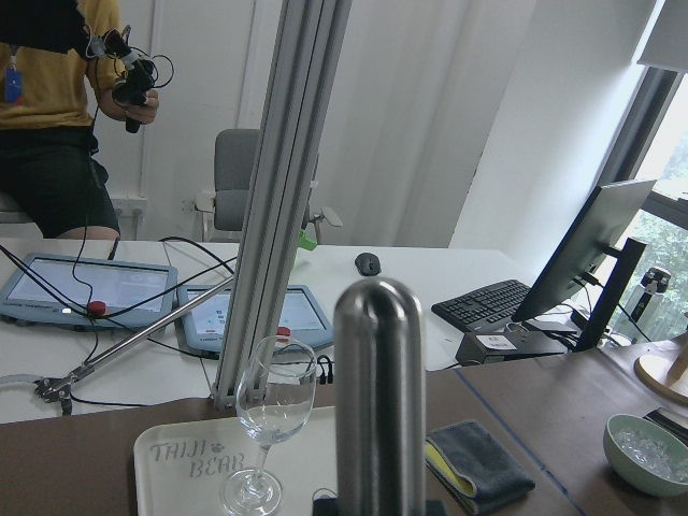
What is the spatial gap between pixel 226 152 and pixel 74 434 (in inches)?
64.61

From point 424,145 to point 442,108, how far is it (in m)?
0.212

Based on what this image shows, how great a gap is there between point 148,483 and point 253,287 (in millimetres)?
241

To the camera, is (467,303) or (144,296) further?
(467,303)

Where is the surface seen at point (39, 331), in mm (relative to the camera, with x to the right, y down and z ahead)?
(-536, 124, 875)

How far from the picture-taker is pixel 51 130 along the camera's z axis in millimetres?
1408

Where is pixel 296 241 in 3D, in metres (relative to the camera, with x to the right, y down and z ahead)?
(-0.057, -0.023, 0.591)

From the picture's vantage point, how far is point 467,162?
242.8 centimetres

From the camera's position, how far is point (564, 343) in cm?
122.2

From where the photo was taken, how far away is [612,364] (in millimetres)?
1060

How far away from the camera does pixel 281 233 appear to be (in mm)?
578

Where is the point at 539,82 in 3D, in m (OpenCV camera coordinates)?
(0.903, -0.830, 2.319)

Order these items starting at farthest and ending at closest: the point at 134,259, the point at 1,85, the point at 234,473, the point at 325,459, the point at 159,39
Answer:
the point at 159,39 → the point at 1,85 → the point at 134,259 → the point at 325,459 → the point at 234,473

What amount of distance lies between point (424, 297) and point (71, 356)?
862mm

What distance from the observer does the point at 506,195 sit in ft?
8.439

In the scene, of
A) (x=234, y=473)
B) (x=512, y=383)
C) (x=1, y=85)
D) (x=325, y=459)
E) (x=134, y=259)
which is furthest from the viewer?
(x=1, y=85)

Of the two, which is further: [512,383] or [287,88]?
[512,383]

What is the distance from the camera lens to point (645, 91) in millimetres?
2670

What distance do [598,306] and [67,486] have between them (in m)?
1.112

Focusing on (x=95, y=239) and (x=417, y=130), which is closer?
(x=95, y=239)

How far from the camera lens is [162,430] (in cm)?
60.5

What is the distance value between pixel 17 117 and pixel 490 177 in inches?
76.85

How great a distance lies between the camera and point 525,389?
0.892 metres
